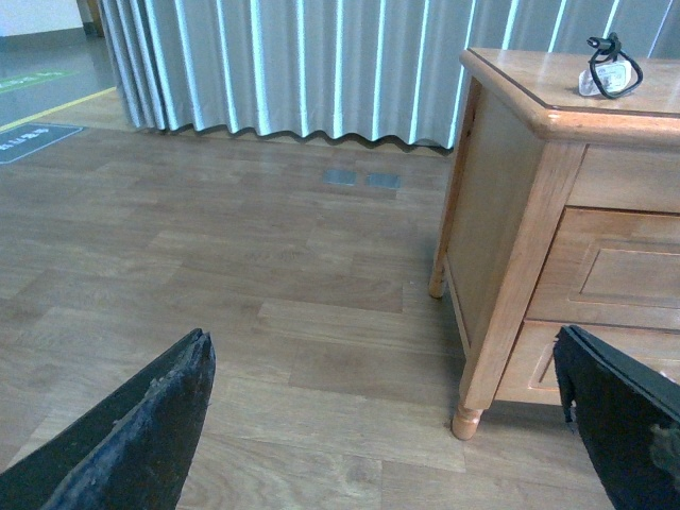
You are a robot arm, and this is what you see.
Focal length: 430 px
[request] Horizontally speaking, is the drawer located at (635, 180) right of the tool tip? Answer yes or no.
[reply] yes
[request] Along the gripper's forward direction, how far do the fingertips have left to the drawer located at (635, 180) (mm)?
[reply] 307 millimetres forward.
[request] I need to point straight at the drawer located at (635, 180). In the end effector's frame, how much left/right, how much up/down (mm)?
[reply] 274 millimetres right, then 67 millimetres down.
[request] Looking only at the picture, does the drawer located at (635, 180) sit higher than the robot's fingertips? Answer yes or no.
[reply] Yes.
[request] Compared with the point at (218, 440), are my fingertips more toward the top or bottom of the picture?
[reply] Top.
